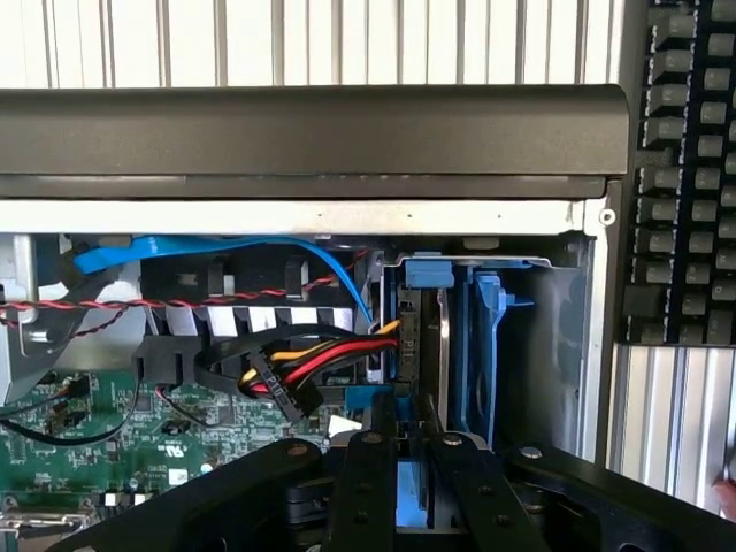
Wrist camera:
Point column 222, row 192 to the disk at pixel column 421, row 344, how far? (Unit: centimetres) 8.6
Point column 445, row 251 to point column 549, row 331, how far? (Unit: centimetres) 6.5
Point column 462, row 284 to point column 296, row 498, how far? (Unit: centimetres) 12.8
Point column 630, row 347 to point column 194, row 349, how far? (Unit: centimetres) 28.9
In this picture, how far from the camera is the disk at pixel column 421, row 344? (Unit: centimetres) 16.5
Quick sanity check: point column 462, row 284 more than 10 cm out from the camera? Return a boolean. True
Which is the more faraway one, point column 296, row 498 or point column 549, row 331? point column 549, row 331
Estimate the camera's range to point column 194, row 349. (Unit: centimetres) 22.9
